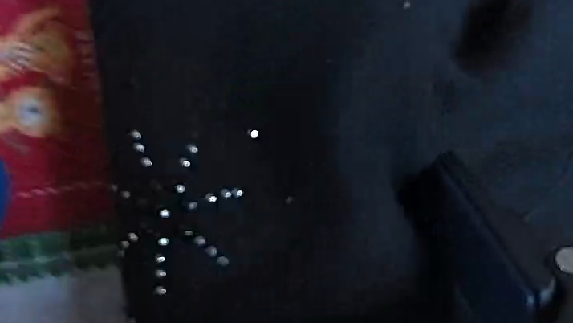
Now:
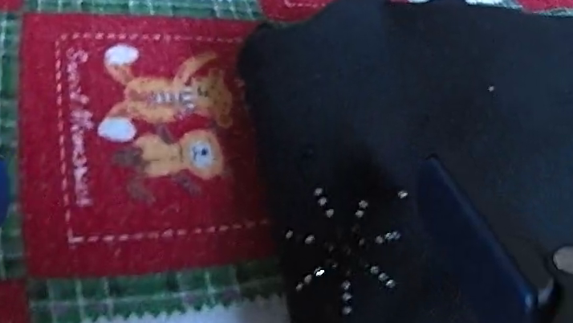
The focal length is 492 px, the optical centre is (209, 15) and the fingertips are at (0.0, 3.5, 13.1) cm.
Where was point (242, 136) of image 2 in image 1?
[80, 93]
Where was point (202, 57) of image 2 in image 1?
[42, 12]
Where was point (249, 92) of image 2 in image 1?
[89, 46]
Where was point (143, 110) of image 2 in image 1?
out of view
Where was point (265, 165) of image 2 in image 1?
[105, 123]
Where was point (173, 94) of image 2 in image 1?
[5, 50]
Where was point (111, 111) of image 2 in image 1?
out of view
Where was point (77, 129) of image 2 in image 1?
out of view
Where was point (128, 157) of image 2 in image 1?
out of view
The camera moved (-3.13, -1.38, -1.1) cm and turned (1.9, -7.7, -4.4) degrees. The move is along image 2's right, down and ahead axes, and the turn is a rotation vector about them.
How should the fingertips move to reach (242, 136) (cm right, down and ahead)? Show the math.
Same point in image 1: (80, 93)
Lens distortion: small
Without the rotation = (80, 93) rotated by (-1.9, 7.7, 4.4) degrees = (142, 100)
Disparity in x = 142 - 242 = -100 px
Pixels from centre = 142 - 209 = -67 px
Depth = (focal length * move right - pixels from centre * move ahead) / disparity = (492 * (-3.13) - (-67) * (-1.1)) / (-100) = (-1539.96 - 73.7) / (-100) = -1613.66 / (-100) = 16.1 cm
Right of the camera = (x - centre x) * depth / focal length = (242 - 209) * 16.1 / 492 = 1.1 cm
Down from the camera = (y - centre y) * depth / focal length = (136 - 15) * 16.1 / 492 = 4.0 cm
From the fingertips = (right, down, depth) - fingertips = (1.1, 4.0, 16.1) - (0.0, 3.5, 13.1) = (1.1, 0.5, 3.0) cm
Between the fingers? no
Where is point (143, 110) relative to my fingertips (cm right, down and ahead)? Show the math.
Same point in image 1: out of view, so can't triangulate
Depth ≈ 15.1 cm
Right of the camera = (x - centre x) * depth / focal length = (143 - 209) * 15.1 / 492 = -2.0 cm
Down from the camera = (y - centre y) * depth / focal length = (110 - 15) * 15.1 / 492 = 2.9 cm
From the fingertips = (right, down, depth) - fingertips = (-2.0, 2.9, 15.1) - (0.0, 3.5, 13.1) = (-2.0, -0.6, 2.0) cm
Between the fingers? no
